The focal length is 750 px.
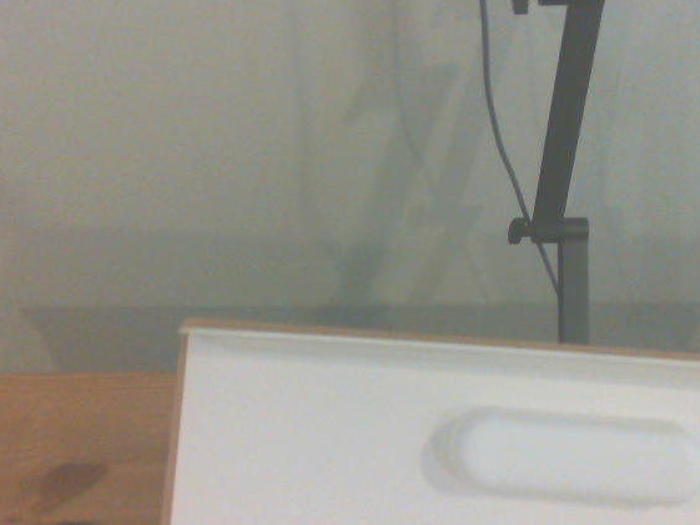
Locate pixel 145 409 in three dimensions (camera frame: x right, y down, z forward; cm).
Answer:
(-16.8, 12.2, 62.6)

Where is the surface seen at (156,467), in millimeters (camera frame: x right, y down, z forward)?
(-151, 160, 593)

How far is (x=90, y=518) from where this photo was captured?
0.566 metres

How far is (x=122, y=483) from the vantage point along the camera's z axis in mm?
585

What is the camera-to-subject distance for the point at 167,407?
0.625 m

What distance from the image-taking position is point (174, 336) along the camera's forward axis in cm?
107.4

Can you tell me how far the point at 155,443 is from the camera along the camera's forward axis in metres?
0.606

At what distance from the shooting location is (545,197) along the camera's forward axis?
0.710 meters

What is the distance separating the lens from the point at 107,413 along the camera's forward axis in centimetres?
62.2

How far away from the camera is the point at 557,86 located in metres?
0.643

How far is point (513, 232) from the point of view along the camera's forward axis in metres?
0.734
